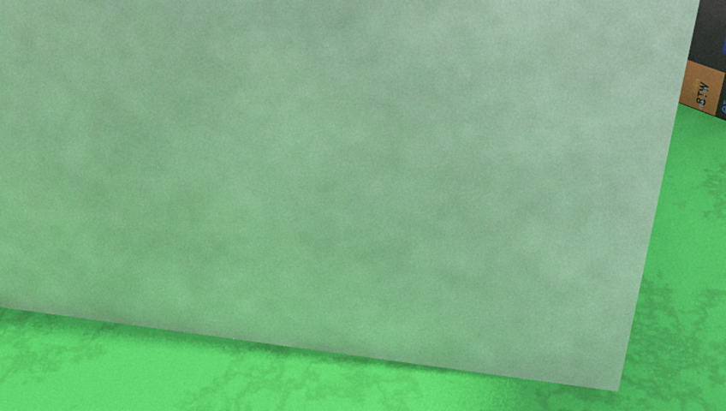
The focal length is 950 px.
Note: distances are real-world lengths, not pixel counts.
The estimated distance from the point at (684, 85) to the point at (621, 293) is 25.5 cm.
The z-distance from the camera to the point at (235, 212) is 41.6 cm.
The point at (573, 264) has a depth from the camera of 39.4 cm.
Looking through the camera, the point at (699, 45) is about 58.4 cm away.
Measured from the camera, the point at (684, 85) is 60.5 cm away.
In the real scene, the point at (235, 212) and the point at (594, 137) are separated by 15.8 cm, point to point.
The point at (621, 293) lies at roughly 39.8 cm from the camera.
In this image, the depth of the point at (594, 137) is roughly 35.3 cm.
